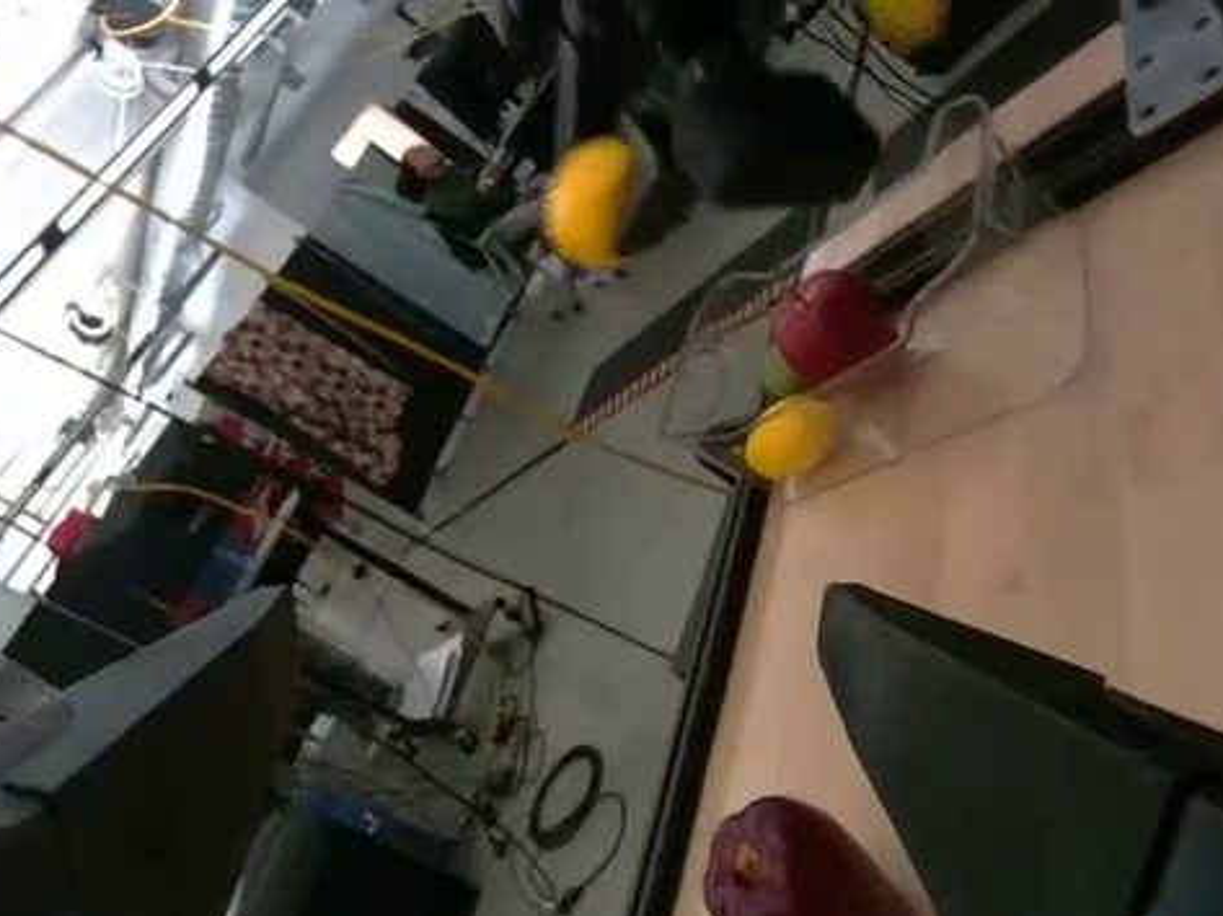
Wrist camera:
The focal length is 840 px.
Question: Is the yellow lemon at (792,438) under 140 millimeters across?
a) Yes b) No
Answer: a)

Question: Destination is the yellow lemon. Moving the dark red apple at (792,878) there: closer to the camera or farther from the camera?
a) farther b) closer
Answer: a)

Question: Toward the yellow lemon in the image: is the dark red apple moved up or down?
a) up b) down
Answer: a)

